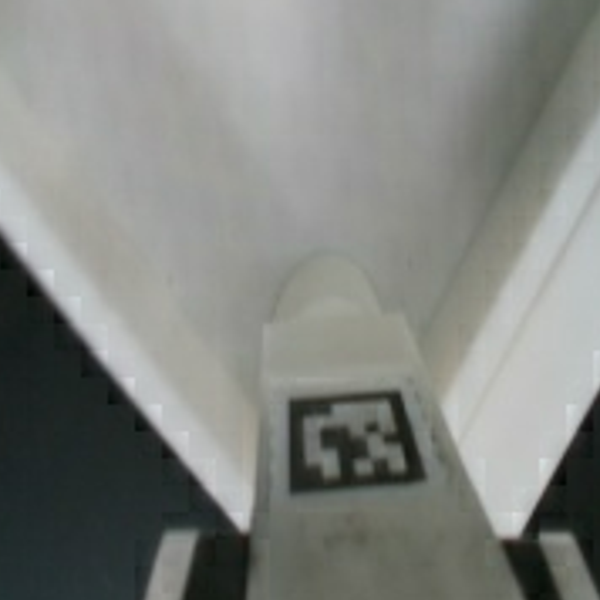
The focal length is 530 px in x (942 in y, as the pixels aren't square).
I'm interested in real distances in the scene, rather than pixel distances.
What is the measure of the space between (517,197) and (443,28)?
0.031m

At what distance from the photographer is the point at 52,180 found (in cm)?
13.4

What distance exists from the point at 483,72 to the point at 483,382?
4.7 cm

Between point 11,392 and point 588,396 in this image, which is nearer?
point 588,396

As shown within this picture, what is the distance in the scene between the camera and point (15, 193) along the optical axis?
0.385ft

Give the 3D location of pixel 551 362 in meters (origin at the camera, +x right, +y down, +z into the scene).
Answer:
(0.058, 0.008, 0.121)

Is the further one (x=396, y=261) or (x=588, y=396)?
(x=396, y=261)

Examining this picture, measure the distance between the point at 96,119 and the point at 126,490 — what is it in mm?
60

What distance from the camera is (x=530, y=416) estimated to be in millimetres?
124

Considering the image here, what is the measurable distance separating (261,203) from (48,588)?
91 millimetres

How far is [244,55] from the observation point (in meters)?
0.137

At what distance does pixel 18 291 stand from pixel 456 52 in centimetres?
12.3

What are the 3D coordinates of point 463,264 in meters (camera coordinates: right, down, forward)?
(0.045, -0.005, 0.144)

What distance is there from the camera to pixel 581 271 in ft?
0.388

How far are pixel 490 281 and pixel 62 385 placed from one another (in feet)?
0.382

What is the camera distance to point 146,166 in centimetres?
14.2

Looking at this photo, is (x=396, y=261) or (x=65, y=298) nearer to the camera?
(x=65, y=298)

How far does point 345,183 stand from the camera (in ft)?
0.468

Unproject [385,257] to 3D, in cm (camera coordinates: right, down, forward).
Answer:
(2.4, -0.7, 14.6)

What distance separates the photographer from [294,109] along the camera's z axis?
14.0 centimetres

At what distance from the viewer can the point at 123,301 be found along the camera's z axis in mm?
129
